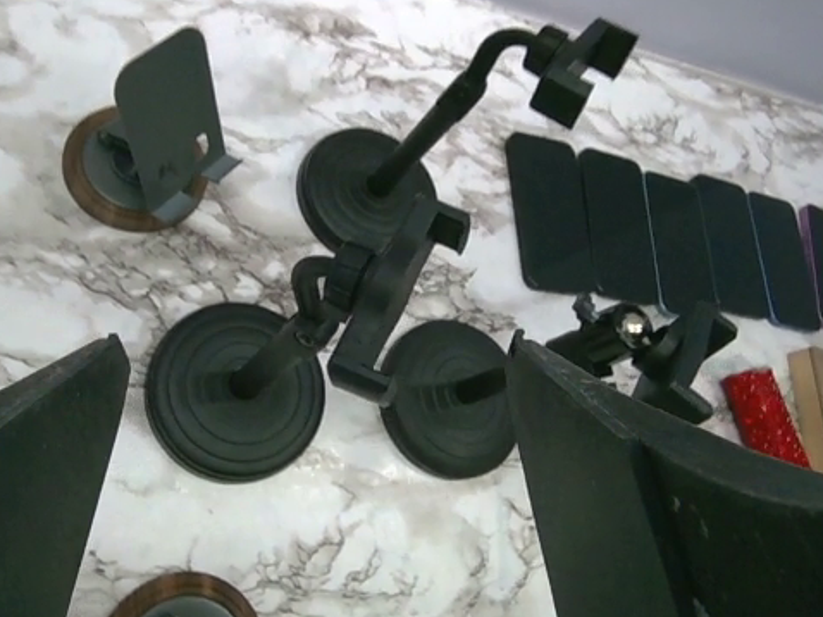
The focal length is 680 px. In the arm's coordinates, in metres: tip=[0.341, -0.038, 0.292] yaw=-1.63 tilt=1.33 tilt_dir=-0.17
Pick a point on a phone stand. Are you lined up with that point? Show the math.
Phone stand: pixel (142, 159)
Where the gripper would land if it went straight down: (142, 493)
Gap right in the image ~ -0.031 m
Gap up in the image ~ 0.169 m
Image right, in the arm's axes = (cos(yaw), sin(yaw)) = (cos(-1.63), sin(-1.63)) = (-0.059, -0.998)
Image up, in the arm's axes = (-sin(yaw), cos(yaw)) = (0.998, -0.059)
Move = gap right * image right + gap up * image up = -0.031 * (-0.059, -0.998) + 0.169 * (0.998, -0.059) = (0.170, 0.021) m
New position = tip + move = (0.341, -0.038) + (0.170, 0.021) = (0.511, -0.017) m
Length of the move = sqrt(0.170**2 + 0.021**2) = 0.171 m
Lined up (within 0.02 m)? 0.171 >= 0.02, so no
